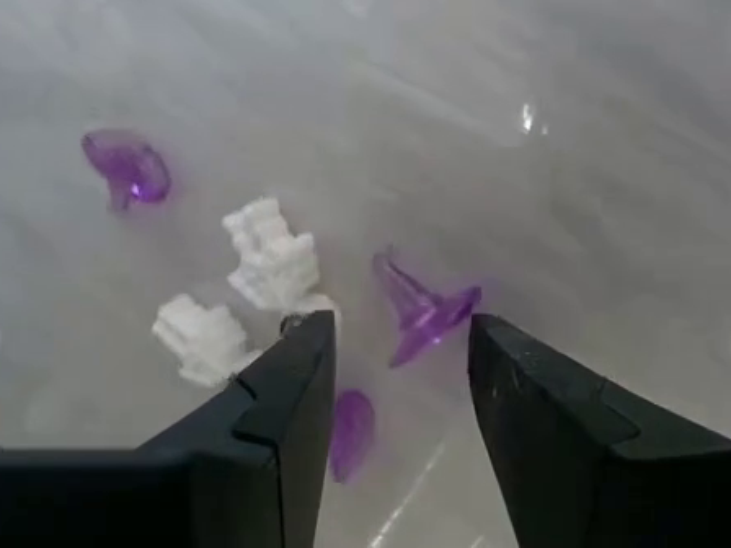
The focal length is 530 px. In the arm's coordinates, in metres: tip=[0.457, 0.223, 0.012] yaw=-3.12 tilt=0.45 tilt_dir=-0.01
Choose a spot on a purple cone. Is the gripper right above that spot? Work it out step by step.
Purple cone: at (429, 312)
Going straight down, the gripper lands at: (422, 332)
Offset right in the picture ≈ 0.001 m
Offset up in the picture ≈ 0.005 m
Picture right, in the arm's axes = (cos(yaw), sin(yaw)) = (cos(-3.12), sin(-3.12)) = (-1.000, -0.022)
Picture up, in the arm's axes = (-sin(yaw), cos(yaw)) = (0.022, -1.000)
Move = offset right × picture right + offset up × picture up = 0.001 × (-1.000, -0.022) + 0.005 × (0.022, -1.000) = (-0.001, -0.005) m
Goal = tip + move = (0.457, 0.223) + (-0.001, -0.005) = (0.456, 0.218) m
Distance to move = √((-0.001)² + (-0.005)²) = 0.005 m
Lined up (within 0.02 m)? 0.005 < 0.02, so yes
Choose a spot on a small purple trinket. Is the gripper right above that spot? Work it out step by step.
Small purple trinket: at (123, 155)
Going straight down, the gripper lands at: (422, 332)
Offset right in the picture ≈ -0.079 m
Offset up in the picture ≈ 0.032 m
Picture right, in the arm's axes = (cos(yaw), sin(yaw)) = (cos(-3.12), sin(-3.12)) = (-1.000, -0.022)
Picture up, in the arm's axes = (-sin(yaw), cos(yaw)) = (0.022, -1.000)
Move = offset right × picture right + offset up × picture up = -0.079 × (-1.000, -0.022) + 0.032 × (0.022, -1.000) = (0.080, -0.030) m
Goal = tip + move = (0.457, 0.223) + (0.080, -0.030) = (0.537, 0.193) m
Distance to move = √(0.080² + (-0.030)²) = 0.085 m
Lined up (within 0.02 m)? 0.085 ≥ 0.02, so no
